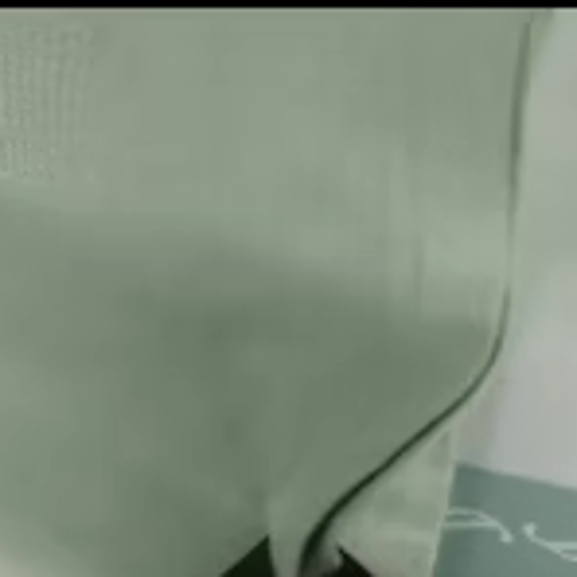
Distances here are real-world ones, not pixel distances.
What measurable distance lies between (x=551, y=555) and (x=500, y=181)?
0.102m

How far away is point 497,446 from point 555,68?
0.091m

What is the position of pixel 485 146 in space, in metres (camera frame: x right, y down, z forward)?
(0.039, -0.028, 0.180)

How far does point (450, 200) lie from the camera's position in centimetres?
18.9

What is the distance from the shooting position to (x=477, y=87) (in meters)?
0.174

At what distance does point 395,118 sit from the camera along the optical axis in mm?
184

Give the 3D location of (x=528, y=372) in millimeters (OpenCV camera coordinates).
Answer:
(54, 19, 200)

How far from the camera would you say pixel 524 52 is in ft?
0.547

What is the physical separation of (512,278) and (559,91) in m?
0.040

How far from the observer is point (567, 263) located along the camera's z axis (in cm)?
18.3

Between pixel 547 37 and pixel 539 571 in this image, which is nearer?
pixel 547 37

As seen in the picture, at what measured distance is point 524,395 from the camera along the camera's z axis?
20.3 cm

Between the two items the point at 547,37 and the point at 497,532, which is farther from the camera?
the point at 497,532

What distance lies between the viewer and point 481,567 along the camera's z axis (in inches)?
9.19

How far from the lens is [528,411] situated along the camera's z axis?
0.205 m

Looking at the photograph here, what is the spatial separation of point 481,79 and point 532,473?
0.095 meters

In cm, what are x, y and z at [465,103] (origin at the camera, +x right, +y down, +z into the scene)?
(3.4, -3.5, 17.7)

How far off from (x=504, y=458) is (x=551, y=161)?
2.99 inches

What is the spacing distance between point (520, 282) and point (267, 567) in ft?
0.260

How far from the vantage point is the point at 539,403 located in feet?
0.664
